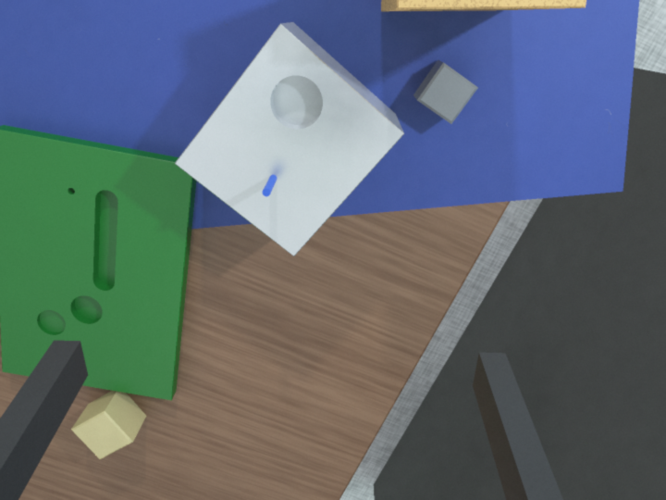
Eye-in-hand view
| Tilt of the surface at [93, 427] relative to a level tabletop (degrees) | 0° |
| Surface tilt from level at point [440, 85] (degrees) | 0° |
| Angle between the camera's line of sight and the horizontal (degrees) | 68° |
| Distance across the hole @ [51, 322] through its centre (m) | 0.02 metres |
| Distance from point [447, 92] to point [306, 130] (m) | 0.09 metres |
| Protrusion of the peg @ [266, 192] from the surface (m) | 0.03 metres |
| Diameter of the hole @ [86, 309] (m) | 0.02 metres |
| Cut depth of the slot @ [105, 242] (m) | 0.01 metres |
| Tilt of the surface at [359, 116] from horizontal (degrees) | 0° |
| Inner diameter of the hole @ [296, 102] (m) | 0.03 metres |
